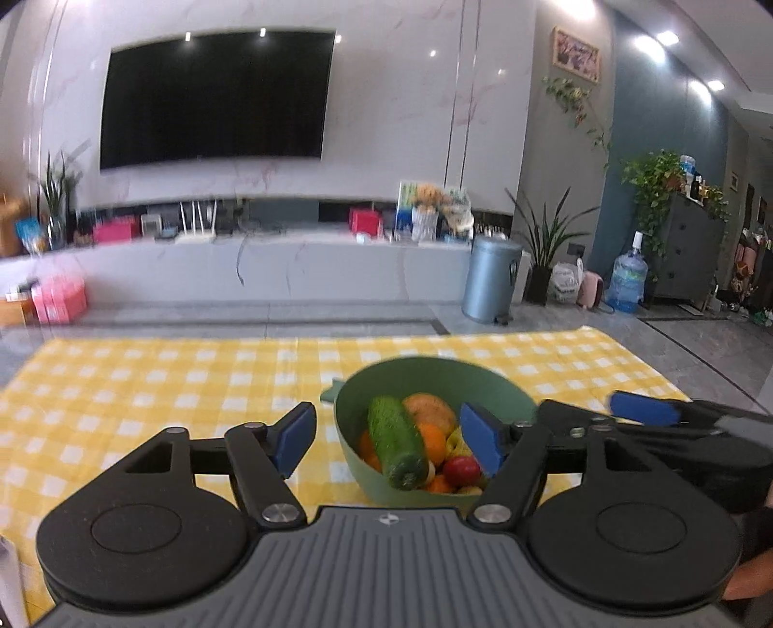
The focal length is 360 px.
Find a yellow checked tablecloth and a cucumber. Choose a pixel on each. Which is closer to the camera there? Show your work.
Yellow checked tablecloth: pixel (144, 386), depth ≈ 39.7 cm
Cucumber: pixel (396, 447), depth ≈ 22.9 cm
Compare the depths: 22.9 < 39.7
Closer: cucumber
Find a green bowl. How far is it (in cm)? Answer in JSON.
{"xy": [435, 382], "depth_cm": 39.6}
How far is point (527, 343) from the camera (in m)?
0.635
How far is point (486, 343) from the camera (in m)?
0.623
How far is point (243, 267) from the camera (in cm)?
158.2
